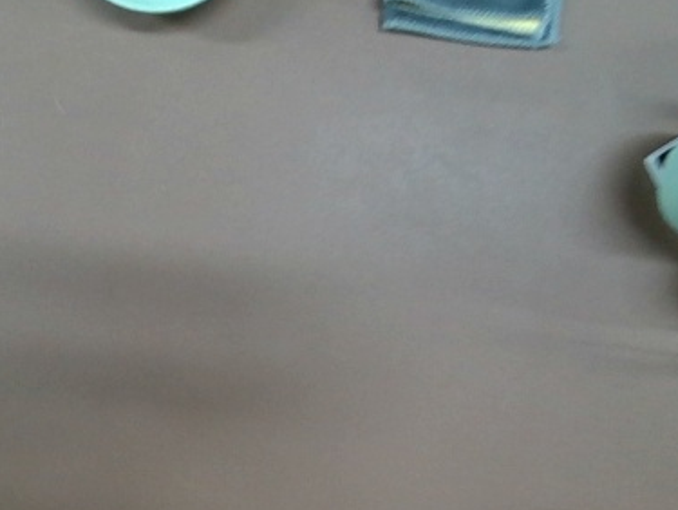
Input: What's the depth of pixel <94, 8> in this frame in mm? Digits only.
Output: 508
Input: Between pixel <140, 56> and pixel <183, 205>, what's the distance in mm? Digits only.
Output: 112
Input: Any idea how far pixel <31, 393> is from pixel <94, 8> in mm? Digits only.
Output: 295
